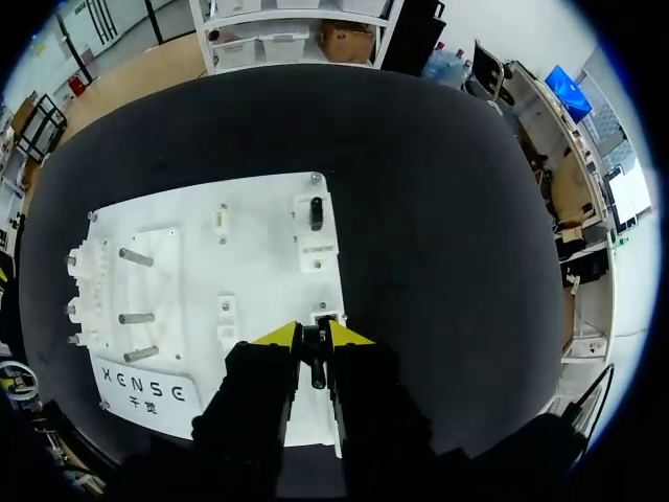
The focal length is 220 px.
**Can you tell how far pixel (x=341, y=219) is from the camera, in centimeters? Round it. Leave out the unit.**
20

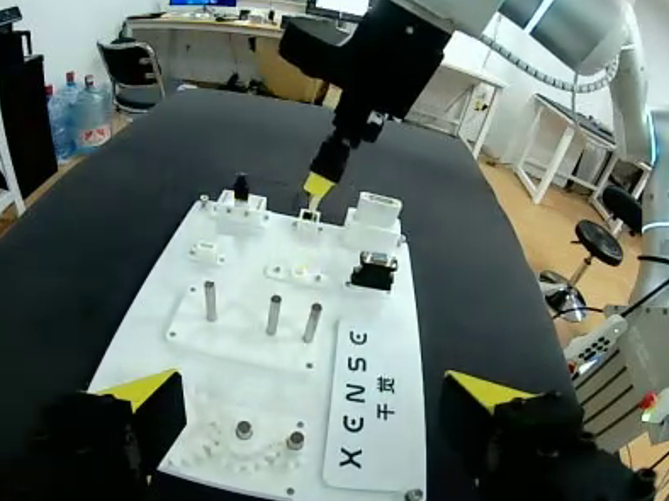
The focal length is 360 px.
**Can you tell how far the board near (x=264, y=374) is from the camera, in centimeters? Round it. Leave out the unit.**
25

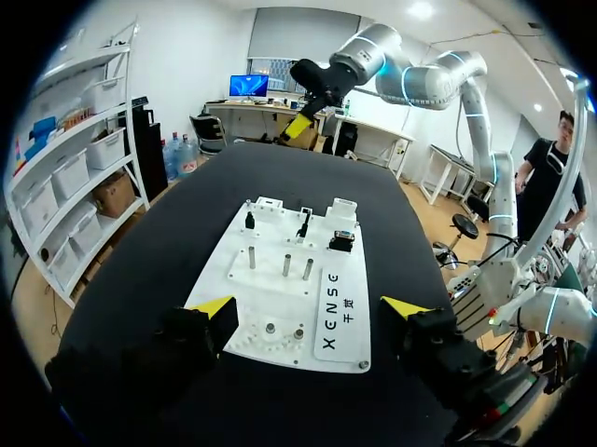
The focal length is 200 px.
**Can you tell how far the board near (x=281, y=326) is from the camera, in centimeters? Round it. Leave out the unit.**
22

